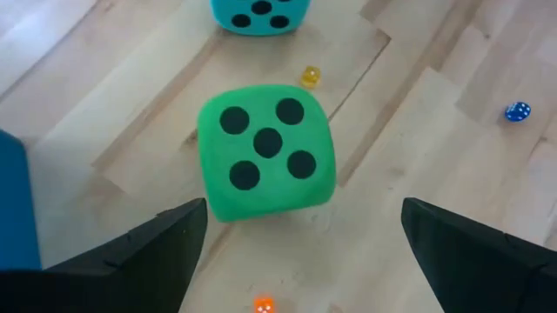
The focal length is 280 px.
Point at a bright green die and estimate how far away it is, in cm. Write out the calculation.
Pixel: (267, 152)
Edges: (201, 161), (330, 137)
Span in the image = √((330 − 201)² + (161 − 137)²) = 131 px
True span ≈ 7.6 cm
Distance = focal length × true span ÷ span in the image = 280 × 7.6 ÷ 131 = 16.2 cm
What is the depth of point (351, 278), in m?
0.229
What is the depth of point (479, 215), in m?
0.253
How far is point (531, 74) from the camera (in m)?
0.291
